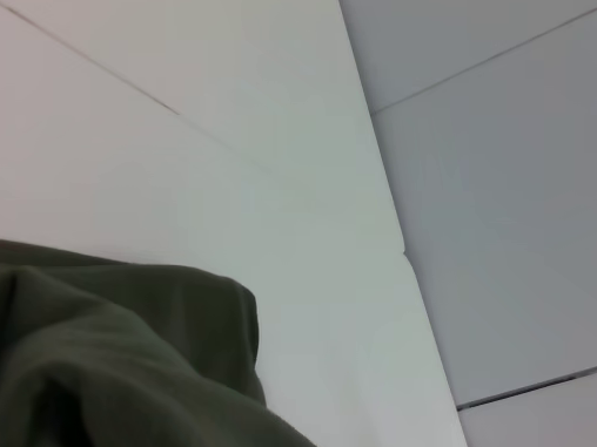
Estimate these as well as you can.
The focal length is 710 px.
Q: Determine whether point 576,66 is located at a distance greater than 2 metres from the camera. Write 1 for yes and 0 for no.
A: 0
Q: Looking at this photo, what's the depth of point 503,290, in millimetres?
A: 768 millimetres from the camera.
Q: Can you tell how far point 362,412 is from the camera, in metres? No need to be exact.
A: About 0.54 metres from the camera.
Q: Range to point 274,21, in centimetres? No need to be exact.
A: Estimated at 70 centimetres.
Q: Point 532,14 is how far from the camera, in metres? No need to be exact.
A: I'd say 0.82 metres.
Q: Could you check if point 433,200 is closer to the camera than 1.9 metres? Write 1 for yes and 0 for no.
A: 1
